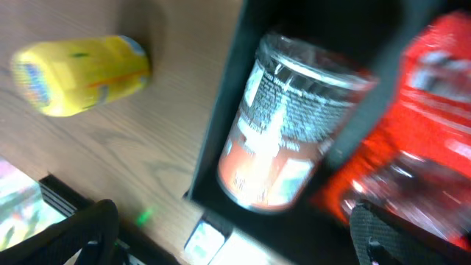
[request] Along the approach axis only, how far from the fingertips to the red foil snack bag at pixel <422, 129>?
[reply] around 44 mm
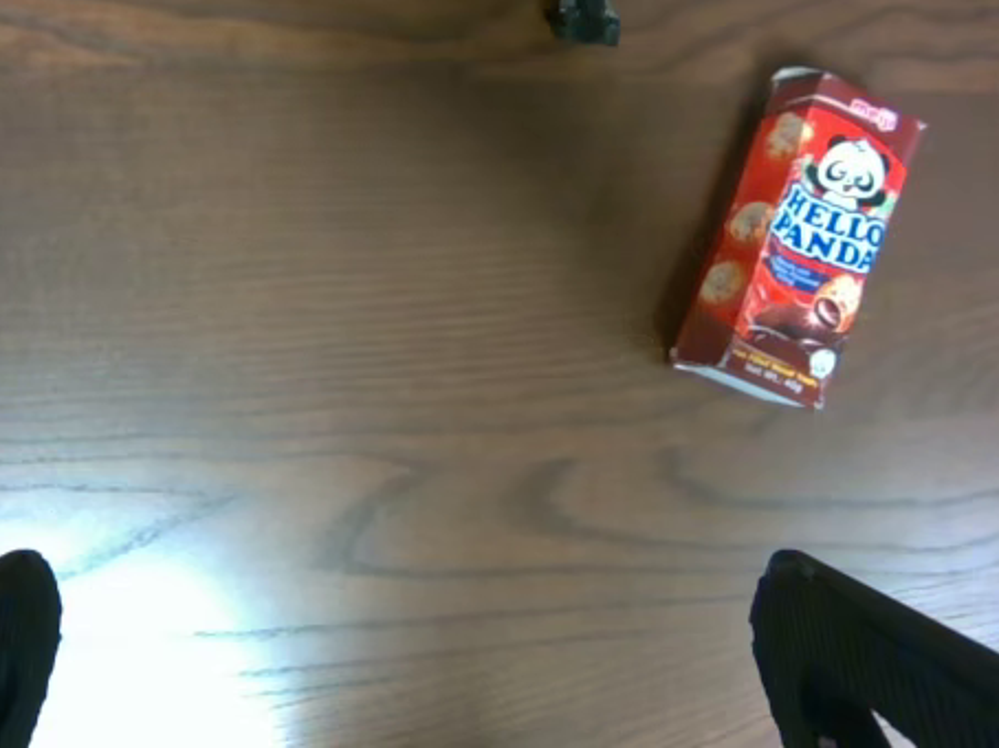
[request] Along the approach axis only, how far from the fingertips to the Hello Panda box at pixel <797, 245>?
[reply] around 241 mm
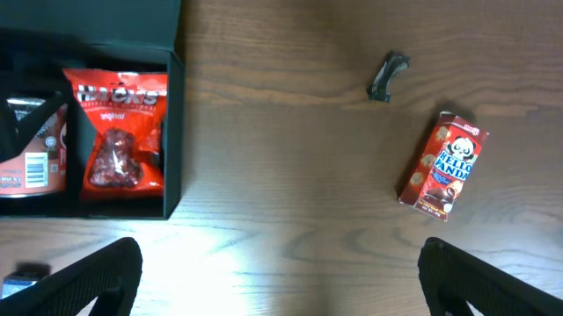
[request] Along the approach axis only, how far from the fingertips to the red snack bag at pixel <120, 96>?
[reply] around 247 mm
